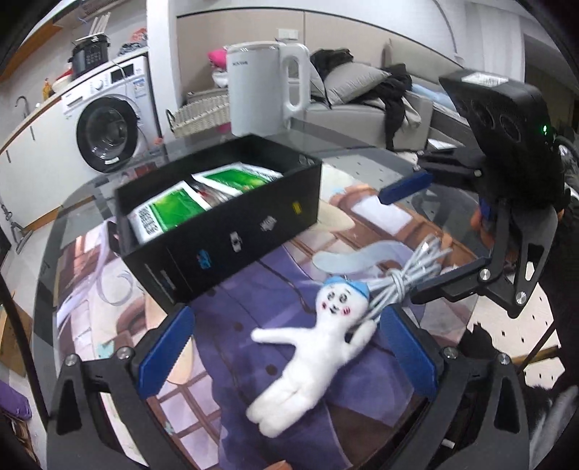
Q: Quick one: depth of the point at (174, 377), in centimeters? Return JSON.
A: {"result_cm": 12.4}
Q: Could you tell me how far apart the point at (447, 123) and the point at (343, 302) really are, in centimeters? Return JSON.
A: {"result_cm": 204.6}
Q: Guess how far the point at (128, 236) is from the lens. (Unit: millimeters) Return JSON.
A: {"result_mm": 137}
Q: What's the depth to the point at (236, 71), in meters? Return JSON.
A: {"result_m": 0.360}
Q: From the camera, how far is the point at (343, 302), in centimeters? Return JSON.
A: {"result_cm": 13.8}
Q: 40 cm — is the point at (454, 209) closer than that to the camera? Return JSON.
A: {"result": true}
